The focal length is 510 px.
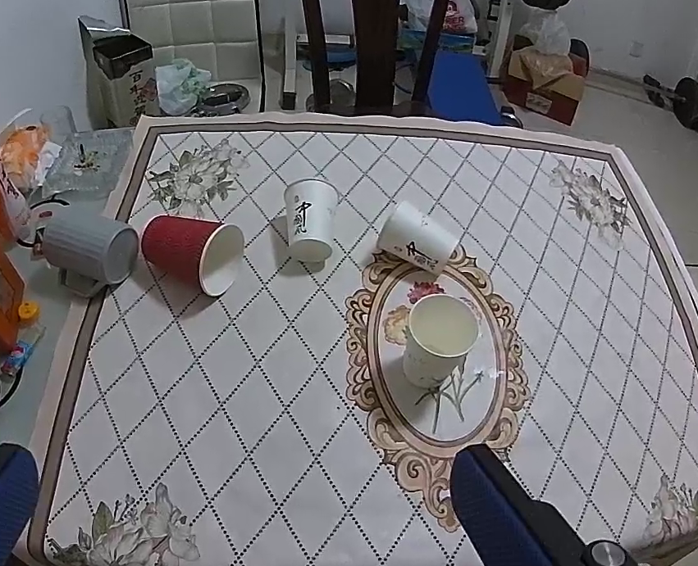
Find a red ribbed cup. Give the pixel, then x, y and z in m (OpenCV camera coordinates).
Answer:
(191, 252), at (-0.172, -0.034, 0.533)

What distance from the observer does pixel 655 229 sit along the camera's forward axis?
0.75 m

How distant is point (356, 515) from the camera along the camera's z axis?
45.0cm

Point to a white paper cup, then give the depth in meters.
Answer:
(440, 337), 0.485 meters

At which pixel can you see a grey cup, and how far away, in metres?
[89,246], 0.528 metres

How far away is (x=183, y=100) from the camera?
4.156 ft

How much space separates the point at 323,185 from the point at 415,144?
0.819ft

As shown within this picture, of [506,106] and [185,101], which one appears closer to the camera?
[185,101]

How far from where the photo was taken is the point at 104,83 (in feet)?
3.55

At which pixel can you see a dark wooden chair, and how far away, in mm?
(371, 14), 1235 mm

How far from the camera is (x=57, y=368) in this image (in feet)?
1.66

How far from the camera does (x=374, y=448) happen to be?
49.5cm

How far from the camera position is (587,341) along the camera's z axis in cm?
59.9

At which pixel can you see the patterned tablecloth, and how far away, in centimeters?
[237,415], 50.0 centimeters

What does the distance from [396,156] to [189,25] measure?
0.95 metres

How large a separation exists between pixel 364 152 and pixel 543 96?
1808mm

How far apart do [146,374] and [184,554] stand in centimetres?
20.6

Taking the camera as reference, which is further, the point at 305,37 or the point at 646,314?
the point at 305,37

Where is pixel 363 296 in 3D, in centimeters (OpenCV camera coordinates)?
(1.8, 1.6, 60.9)

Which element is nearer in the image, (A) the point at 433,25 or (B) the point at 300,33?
(A) the point at 433,25

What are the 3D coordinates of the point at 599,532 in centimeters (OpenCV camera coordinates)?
(28.7, 25.9, 45.2)

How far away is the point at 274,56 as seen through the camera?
7.649ft
